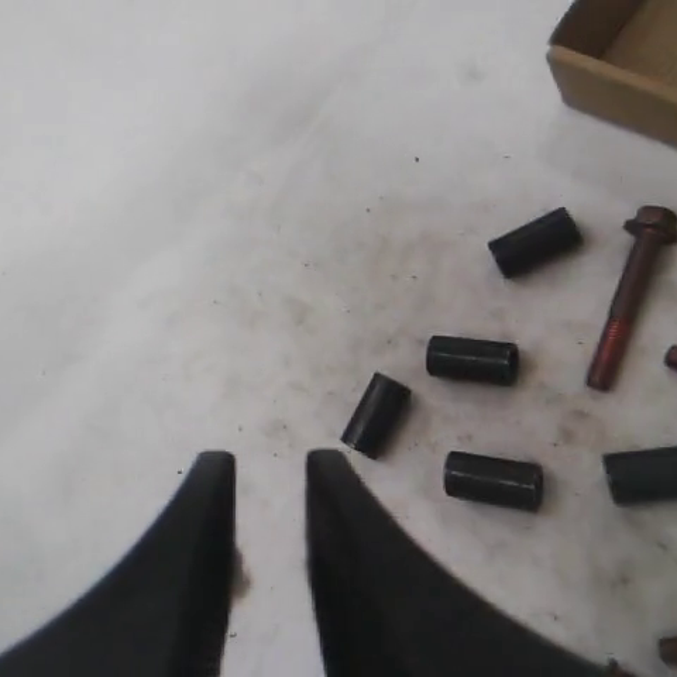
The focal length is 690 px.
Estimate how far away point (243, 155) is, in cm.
39.9
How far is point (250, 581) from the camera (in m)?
0.314
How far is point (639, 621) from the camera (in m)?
0.242
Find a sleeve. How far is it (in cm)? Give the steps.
Position in the image: (377, 413)
Edges: (359, 450), (396, 380)
Size in pixels = √((396 - 359)² + (450 - 380)²) = 79 px
Physical size ≈ 3.4 cm
Distance from the camera = focal length × physical size / size in pixels = 690 × 3.4 / 79 = 29.7 cm
